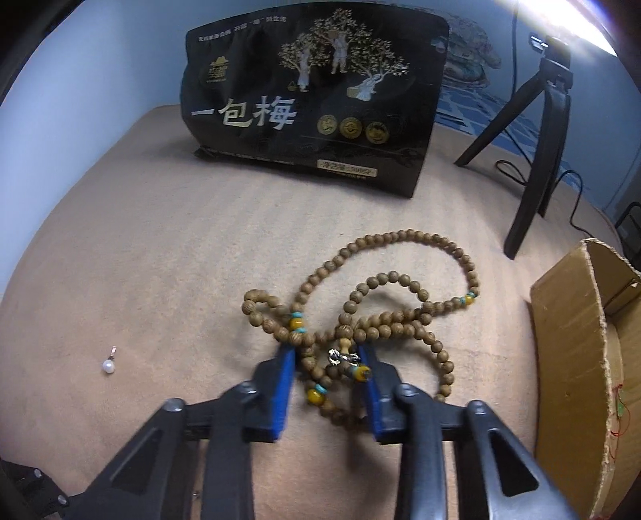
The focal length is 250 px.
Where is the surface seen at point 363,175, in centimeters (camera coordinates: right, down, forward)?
(3.2, -8.0, 17.9)

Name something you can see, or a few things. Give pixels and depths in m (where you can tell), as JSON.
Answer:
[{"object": "open cardboard box", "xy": [569, 340]}, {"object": "long brown wooden bead necklace", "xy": [401, 316]}, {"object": "black tripod", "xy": [544, 134]}, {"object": "black snack bag", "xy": [313, 100], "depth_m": 0.151}]

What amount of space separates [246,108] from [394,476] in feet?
0.889

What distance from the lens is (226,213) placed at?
6.74 inches

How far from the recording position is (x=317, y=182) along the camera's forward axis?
0.628 ft

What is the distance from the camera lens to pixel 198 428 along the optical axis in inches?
2.39

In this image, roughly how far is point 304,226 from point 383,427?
13.2 centimetres

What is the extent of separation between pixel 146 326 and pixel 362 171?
7.34 inches

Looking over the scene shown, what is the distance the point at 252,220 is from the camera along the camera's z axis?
0.167 m

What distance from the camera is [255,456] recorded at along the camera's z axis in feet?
0.289

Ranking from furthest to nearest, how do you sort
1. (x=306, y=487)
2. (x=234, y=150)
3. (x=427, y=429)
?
(x=234, y=150), (x=306, y=487), (x=427, y=429)

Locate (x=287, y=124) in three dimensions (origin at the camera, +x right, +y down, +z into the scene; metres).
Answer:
(-0.029, -0.124, 0.169)

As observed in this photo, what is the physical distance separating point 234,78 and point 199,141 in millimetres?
83

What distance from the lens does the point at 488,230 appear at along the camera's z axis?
0.559ft

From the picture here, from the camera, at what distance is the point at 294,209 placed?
6.81 inches

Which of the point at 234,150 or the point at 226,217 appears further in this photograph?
the point at 234,150

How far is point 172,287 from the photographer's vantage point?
0.136 meters
